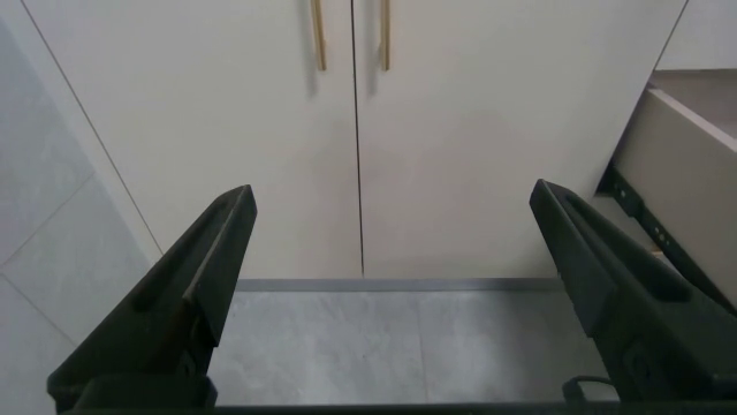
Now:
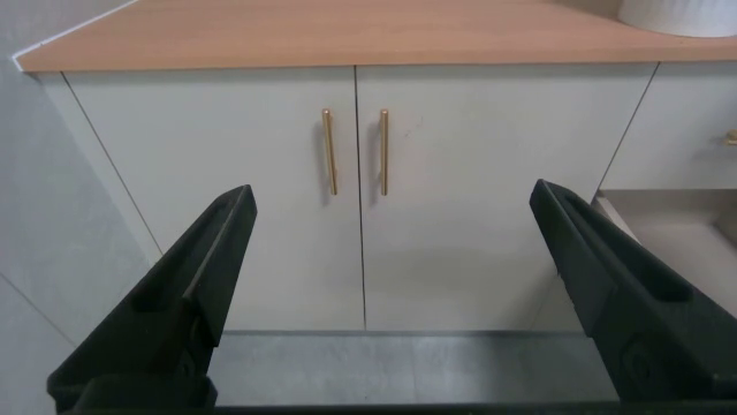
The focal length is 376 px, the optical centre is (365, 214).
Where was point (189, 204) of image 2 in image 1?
[147, 96]
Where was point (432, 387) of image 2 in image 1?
[441, 346]
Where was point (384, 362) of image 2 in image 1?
[384, 319]
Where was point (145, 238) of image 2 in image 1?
[98, 147]
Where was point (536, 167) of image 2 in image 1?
[574, 37]
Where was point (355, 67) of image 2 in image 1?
out of view
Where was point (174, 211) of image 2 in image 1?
[129, 107]
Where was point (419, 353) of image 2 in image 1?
[426, 309]
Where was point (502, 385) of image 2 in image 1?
[522, 344]
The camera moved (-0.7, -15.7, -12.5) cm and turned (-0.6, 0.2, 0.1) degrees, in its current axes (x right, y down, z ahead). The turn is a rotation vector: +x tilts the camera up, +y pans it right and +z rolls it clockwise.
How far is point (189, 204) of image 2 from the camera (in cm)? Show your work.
In image 1: (147, 96)
Lens distortion: small
Without the rotation = (147, 96) rotated by (0.6, -0.2, -0.1) degrees = (144, 92)
Disparity in y = 92 - 204 = -112 px
Pixels from centre = 92 - 214 = -122 px
Depth = (focal length * move down - pixels from centre * move ahead) / disparity = (376 * (-15.7) - (-122) * (-12.5)) / (-112) = (-5903.2 - 1525) / (-112) = -7428.2 / (-112) = 66.3 cm
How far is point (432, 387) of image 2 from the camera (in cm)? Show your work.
In image 1: (441, 346)
Lens distortion: small
Without the rotation = (441, 346) rotated by (0.6, -0.2, -0.1) degrees = (440, 341)
Disparity in y = 341 - 387 = -46 px
Pixels from centre = 341 - 214 = 127 px
Depth = (focal length * move down - pixels from centre * move ahead) / disparity = (376 * (-15.7) - 127 * (-12.5)) / (-46) = (-5903.2 - (-1587.5)) / (-46) = -4315.7 / (-46) = 93.8 cm
